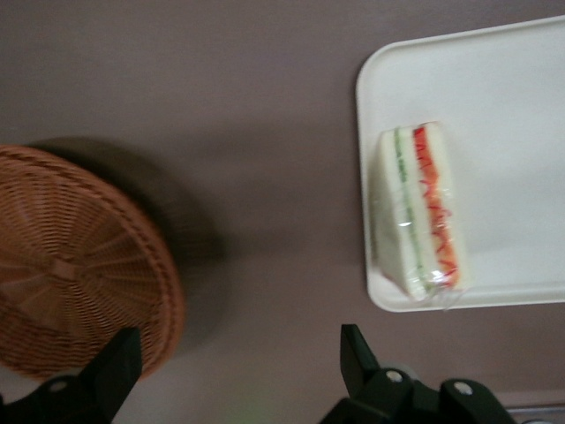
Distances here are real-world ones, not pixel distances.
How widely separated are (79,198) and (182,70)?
0.545 feet

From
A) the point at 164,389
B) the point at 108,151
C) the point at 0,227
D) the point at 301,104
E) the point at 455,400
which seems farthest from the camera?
the point at 164,389

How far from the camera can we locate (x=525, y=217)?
1.077 feet

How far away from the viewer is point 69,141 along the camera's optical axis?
1.108 feet

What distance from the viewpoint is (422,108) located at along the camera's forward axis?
296 mm

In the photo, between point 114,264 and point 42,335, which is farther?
point 42,335

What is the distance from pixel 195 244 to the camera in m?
0.37

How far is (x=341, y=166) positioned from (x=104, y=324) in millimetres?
337

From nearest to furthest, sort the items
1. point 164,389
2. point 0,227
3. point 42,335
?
point 0,227 → point 42,335 → point 164,389

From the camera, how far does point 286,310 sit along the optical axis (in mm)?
399

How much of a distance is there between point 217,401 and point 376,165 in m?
0.39

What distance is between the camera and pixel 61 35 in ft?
0.98

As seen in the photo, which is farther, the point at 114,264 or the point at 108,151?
the point at 114,264

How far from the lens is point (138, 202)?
0.36m

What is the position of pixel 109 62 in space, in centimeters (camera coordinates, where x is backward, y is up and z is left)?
(-30.6, 13.9, 15.8)

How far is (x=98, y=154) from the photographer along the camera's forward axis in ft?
1.12

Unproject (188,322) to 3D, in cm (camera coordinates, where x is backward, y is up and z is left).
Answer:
(-41.9, -13.0, 11.8)

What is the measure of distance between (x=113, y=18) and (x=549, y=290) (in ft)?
1.62

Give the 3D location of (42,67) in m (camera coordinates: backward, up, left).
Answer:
(-0.312, 0.136, 0.222)

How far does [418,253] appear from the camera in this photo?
10.27 inches

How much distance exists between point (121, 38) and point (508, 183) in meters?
0.37

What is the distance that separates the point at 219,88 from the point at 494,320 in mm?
381

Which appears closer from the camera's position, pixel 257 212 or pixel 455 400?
pixel 455 400
